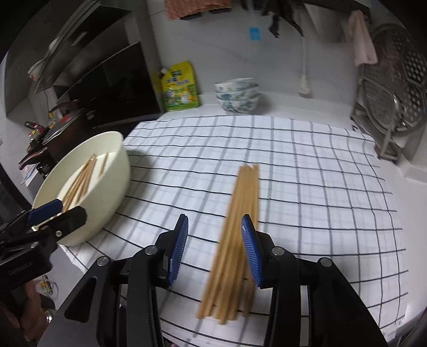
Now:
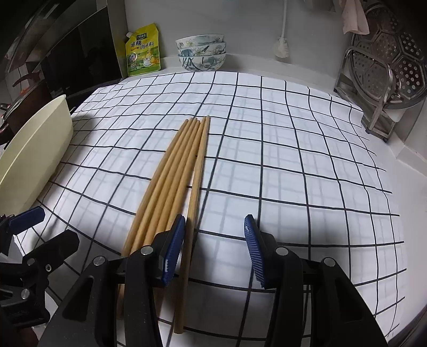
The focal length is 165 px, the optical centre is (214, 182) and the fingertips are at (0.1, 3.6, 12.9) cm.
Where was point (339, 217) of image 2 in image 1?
[352, 236]
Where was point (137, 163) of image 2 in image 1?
[209, 203]
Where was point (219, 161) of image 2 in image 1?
[270, 201]
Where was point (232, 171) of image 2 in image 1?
[280, 209]
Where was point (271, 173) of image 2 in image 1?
[306, 208]
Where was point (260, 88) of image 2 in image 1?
[291, 131]
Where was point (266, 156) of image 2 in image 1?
[302, 195]
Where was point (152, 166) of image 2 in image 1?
[223, 206]
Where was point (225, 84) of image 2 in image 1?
[262, 128]
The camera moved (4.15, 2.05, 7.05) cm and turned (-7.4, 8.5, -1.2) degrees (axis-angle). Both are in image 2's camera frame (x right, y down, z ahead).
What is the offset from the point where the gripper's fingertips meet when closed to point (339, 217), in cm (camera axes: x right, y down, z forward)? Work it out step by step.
Match in image 1: (352, 236)
Lens distortion: too large to triangulate
Estimated depth ≈ 12.1 cm
Right of the camera ≈ 12.0 cm
Down from the camera ≈ 3.4 cm
From the fingertips = (right, down, depth) - fingertips = (12.0, 3.4, 12.1) - (0.1, 3.6, 12.9) = (11.9, -0.2, -0.8) cm
Would the fingertips close on that exact spot? no
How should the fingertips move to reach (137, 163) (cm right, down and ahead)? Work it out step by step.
Match in image 1: (209, 203)
Lens distortion: too large to triangulate
Estimated depth ≈ 16.6 cm
Right of the camera ≈ -8.5 cm
Down from the camera ≈ -2.0 cm
From the fingertips = (right, down, depth) - fingertips = (-8.5, -2.0, 16.6) - (0.1, 3.6, 12.9) = (-8.6, -5.6, 3.7) cm
Would the fingertips close on that exact spot? no
